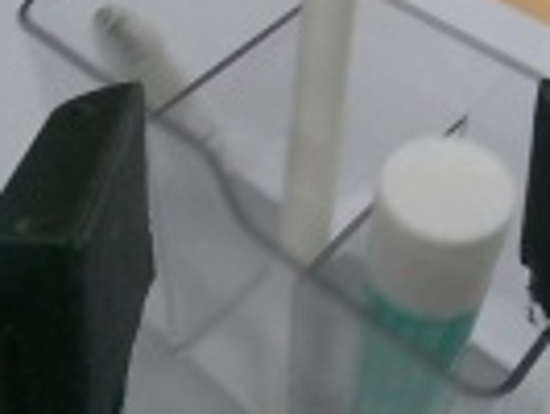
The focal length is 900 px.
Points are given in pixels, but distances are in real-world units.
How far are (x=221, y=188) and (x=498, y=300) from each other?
0.125 m

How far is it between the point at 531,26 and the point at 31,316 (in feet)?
1.010

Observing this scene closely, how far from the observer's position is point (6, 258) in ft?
0.232

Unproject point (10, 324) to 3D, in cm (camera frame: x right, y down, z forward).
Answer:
(-2.1, 0.9, 7.3)

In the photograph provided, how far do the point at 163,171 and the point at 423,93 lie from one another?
63 millimetres

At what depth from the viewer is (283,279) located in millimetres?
178

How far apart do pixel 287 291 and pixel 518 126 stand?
0.061 m

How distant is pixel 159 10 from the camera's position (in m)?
0.225

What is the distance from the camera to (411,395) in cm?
17.2

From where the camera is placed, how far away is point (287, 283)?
0.177 m

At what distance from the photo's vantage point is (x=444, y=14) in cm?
34.9

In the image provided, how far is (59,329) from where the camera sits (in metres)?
0.073

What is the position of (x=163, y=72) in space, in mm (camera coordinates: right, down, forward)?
(-22, -26, 171)

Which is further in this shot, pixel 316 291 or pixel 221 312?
pixel 221 312

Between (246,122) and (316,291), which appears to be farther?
(246,122)

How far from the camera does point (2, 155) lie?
30.1cm

